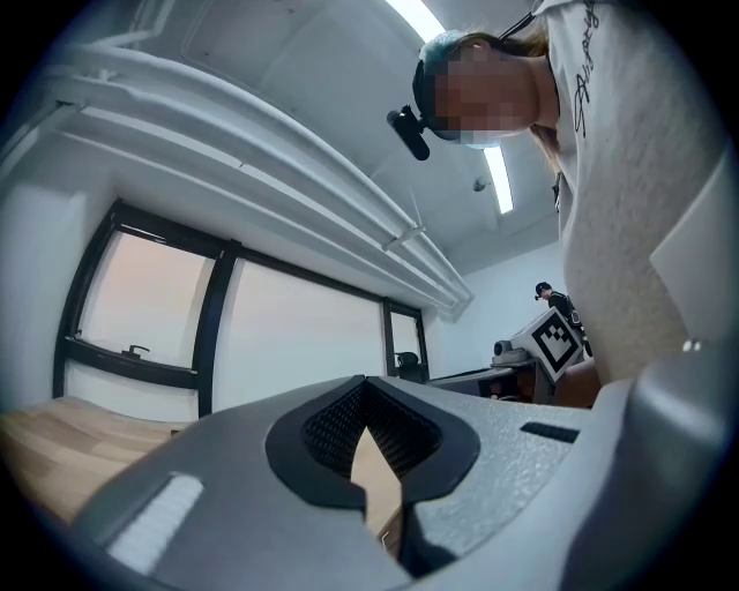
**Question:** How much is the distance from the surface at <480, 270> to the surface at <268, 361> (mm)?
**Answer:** 3683 mm

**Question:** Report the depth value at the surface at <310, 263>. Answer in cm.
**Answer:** 140.1 cm

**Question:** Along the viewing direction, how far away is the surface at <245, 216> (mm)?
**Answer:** 901 mm

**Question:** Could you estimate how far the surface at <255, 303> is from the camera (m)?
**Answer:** 1.127 m

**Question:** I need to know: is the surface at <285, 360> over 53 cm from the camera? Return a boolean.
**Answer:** true

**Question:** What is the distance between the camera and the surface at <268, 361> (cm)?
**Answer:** 106.3 cm

